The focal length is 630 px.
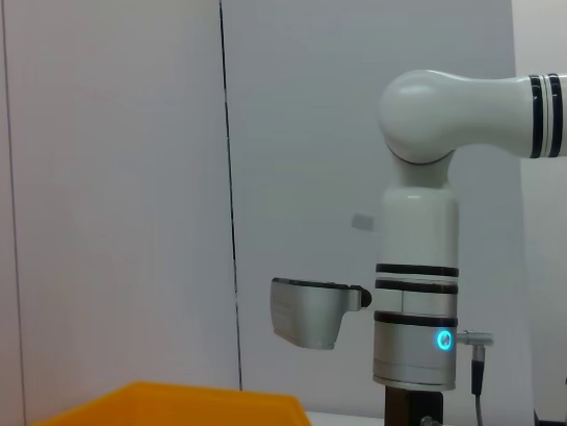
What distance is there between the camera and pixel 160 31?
792mm

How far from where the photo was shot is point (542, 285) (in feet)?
8.010

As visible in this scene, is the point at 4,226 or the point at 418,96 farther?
the point at 4,226

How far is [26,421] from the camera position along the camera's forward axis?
584 millimetres

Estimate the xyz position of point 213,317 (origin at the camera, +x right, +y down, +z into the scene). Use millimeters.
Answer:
(-98, 147, 894)

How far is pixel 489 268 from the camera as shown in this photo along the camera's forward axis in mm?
827

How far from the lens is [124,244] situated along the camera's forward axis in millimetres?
713

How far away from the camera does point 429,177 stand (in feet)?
1.647

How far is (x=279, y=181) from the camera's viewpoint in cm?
92.0

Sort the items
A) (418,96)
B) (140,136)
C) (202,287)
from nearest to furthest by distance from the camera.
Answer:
1. (418,96)
2. (140,136)
3. (202,287)

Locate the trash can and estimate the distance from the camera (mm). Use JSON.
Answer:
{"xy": [181, 420], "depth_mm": 620}

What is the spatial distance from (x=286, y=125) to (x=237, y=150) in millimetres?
84

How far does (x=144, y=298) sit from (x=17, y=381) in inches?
7.71

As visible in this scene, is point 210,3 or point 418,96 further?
point 210,3

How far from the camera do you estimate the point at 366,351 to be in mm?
886

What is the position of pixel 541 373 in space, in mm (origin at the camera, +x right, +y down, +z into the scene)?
(976, 608, 2459)

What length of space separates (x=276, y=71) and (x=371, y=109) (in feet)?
0.501

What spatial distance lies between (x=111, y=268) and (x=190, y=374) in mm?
220
